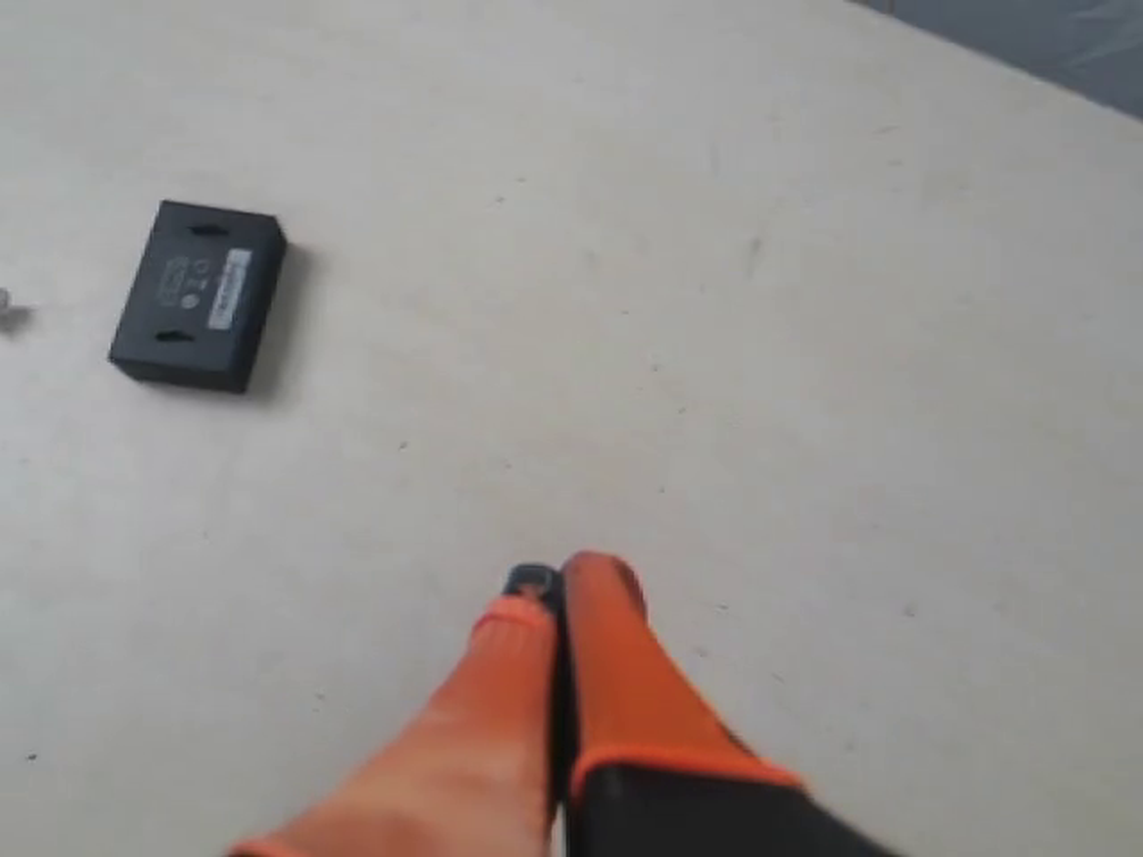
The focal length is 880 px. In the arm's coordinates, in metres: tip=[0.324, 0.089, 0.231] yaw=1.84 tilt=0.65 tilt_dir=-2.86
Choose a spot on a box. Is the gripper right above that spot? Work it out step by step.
Box: pixel (199, 295)
Going straight down, the gripper lands at: (557, 647)
Error right in the picture: about -0.163 m
Error up in the picture: about 0.150 m
Picture right, in the arm's axes = (cos(yaw), sin(yaw)) = (cos(1.84), sin(1.84)) = (-0.266, 0.964)
Picture up, in the arm's axes = (-sin(yaw), cos(yaw)) = (-0.964, -0.266)
Move = error right * picture right + error up * picture up = -0.163 * (-0.266, 0.964) + 0.150 * (-0.964, -0.266) = (-0.101, -0.197) m
Target = tip + move = (0.324, 0.089) + (-0.101, -0.197) = (0.223, -0.108) m
Distance to move = sqrt((-0.101)^2 + (-0.197)^2) = 0.221 m
Lined up (within 0.02 m)? 0.221 >= 0.02, so no
